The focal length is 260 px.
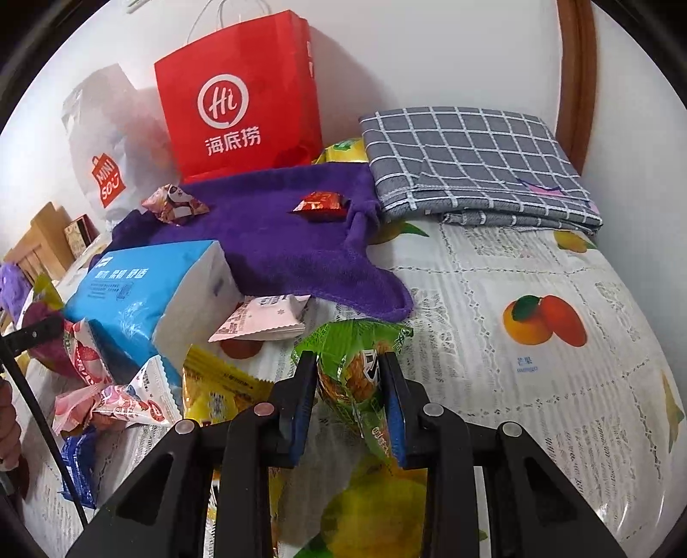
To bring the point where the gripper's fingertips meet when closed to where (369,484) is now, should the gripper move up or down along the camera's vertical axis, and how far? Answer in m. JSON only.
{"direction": "down", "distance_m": 0.054}

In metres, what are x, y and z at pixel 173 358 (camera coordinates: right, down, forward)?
(-0.097, 0.036, 0.119)

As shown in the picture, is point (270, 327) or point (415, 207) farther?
point (415, 207)

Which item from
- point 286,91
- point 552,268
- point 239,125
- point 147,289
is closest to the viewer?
point 147,289

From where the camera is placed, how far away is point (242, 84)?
24.7 centimetres

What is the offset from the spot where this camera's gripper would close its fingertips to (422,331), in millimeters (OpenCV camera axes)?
(46, -11, 35)

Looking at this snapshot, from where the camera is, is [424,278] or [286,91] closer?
[424,278]

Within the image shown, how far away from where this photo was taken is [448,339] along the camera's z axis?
158 millimetres

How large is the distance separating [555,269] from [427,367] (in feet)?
0.577

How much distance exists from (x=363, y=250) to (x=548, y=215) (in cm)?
23.9

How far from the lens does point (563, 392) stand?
0.380 ft

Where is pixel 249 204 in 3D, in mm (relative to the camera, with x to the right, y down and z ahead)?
(-133, -118, 322)

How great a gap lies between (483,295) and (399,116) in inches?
12.06

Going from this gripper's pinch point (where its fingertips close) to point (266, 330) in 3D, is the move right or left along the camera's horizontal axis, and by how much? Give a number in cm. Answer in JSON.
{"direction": "left", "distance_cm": 4.5}

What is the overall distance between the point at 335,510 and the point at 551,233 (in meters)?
0.339

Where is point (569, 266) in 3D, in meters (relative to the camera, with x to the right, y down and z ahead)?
(0.224, -0.026, 0.200)

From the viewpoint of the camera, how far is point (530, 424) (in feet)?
0.354

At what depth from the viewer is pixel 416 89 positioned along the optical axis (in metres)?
0.326

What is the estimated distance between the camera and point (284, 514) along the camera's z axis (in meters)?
0.090

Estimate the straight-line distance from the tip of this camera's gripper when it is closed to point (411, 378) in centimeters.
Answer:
3.8

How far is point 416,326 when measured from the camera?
167 millimetres

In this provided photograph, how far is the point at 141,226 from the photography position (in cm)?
28.6

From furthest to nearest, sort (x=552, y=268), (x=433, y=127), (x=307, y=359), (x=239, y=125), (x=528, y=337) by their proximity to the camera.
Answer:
(x=433, y=127) > (x=239, y=125) > (x=552, y=268) > (x=528, y=337) > (x=307, y=359)

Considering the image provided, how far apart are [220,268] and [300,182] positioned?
0.210 m

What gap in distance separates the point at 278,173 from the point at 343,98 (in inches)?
7.02

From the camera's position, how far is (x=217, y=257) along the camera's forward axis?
0.164 m

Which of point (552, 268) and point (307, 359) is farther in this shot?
point (552, 268)
